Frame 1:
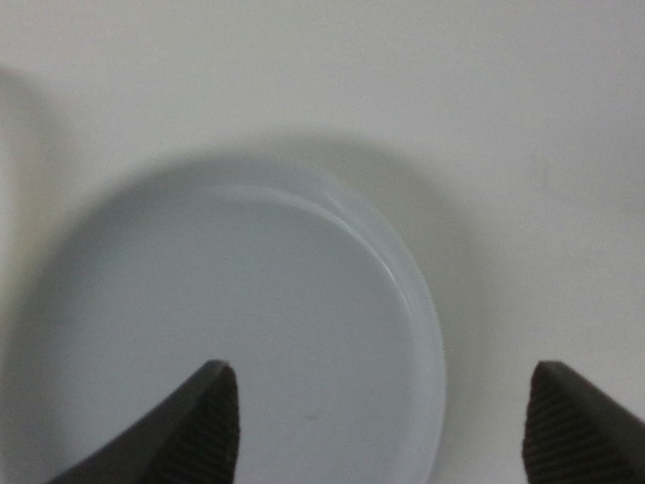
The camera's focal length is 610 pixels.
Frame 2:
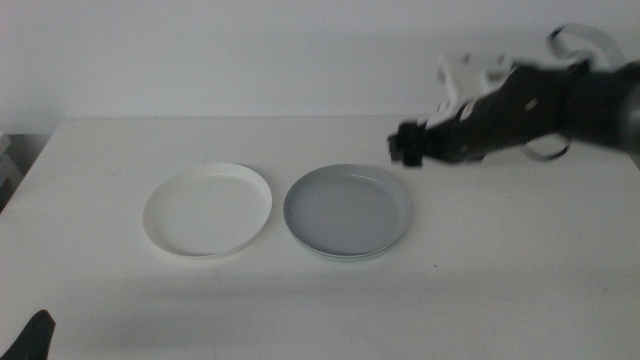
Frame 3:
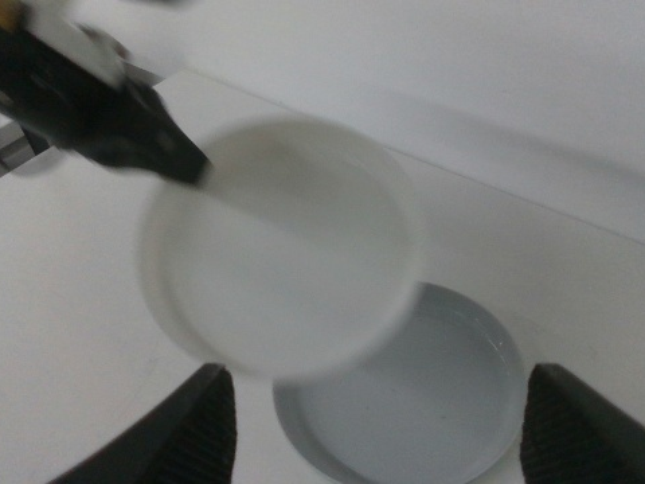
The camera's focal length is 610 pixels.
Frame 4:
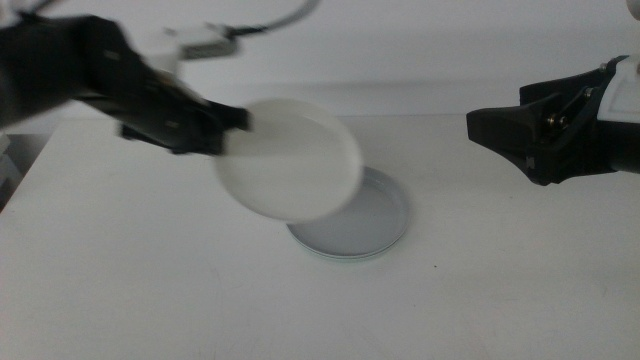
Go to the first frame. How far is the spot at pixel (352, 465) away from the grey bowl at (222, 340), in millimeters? roughly 72 millimeters
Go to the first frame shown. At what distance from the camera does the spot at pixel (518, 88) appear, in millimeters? roughly 259 millimeters
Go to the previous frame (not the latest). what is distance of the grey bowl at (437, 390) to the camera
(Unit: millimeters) roughly 445 millimeters
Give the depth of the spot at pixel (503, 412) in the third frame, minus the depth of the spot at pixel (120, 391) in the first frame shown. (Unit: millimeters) 173 millimeters
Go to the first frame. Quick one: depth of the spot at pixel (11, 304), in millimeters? roughly 270 millimeters
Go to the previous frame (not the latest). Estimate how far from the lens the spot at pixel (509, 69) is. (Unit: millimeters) roughly 527 millimeters
